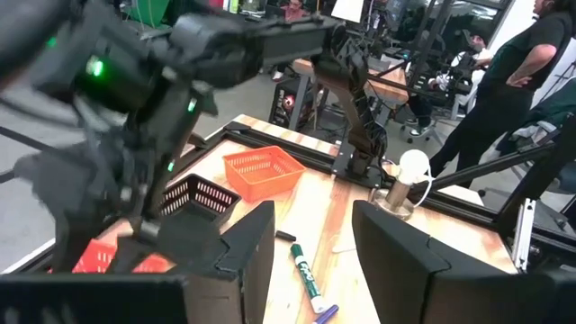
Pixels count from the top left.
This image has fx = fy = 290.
### What's the range from the camera to the spot at pixel [101, 157], in centimeters? A rough figure will do. Spell it out.
Twenty-one centimetres

### What's the range from the camera to the spot at pixel [159, 170], in centimeters? A rough figure will do. Spell it out.
Twenty-five centimetres

### What's the range from the camera to the spot at pixel [180, 172], in centimeters? A rough figure will do. Spell it out.
Sixty-two centimetres

### What's the range from the camera to the spot at pixel [420, 284], in centimeters? A rough figure will do. Spell it out.
Six centimetres

### What's the range from the camera to the spot at pixel [172, 52], in centimeters? A rough figure will do. Spell it out.
Twenty-four centimetres

